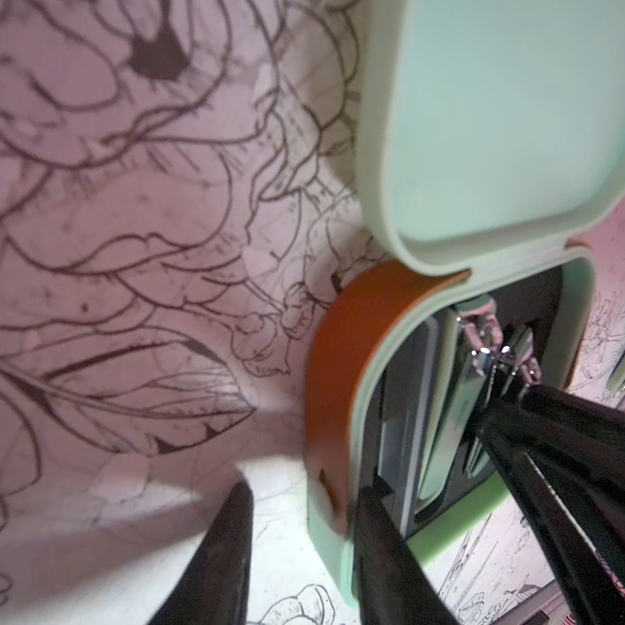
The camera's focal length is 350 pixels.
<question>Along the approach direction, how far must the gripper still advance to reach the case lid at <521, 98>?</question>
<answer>1.3 centimeters forward.</answer>
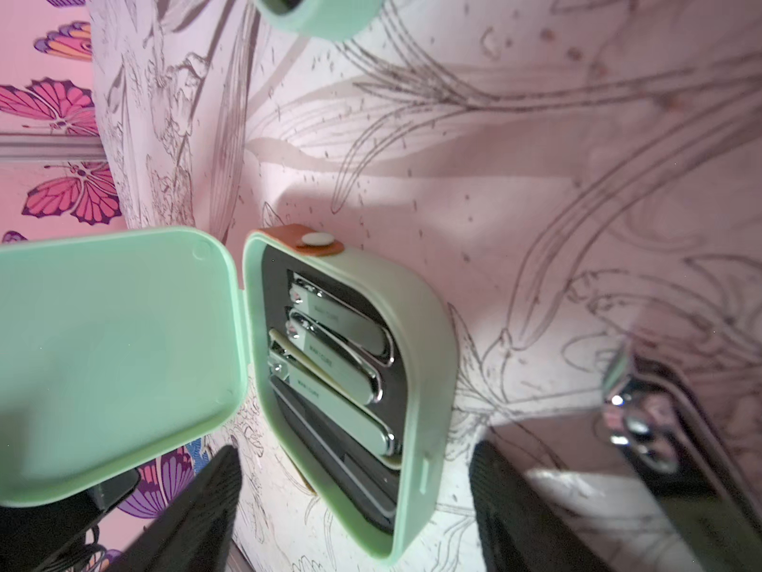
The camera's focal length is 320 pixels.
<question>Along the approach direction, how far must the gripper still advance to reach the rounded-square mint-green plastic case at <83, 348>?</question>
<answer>3.8 centimeters forward.</answer>
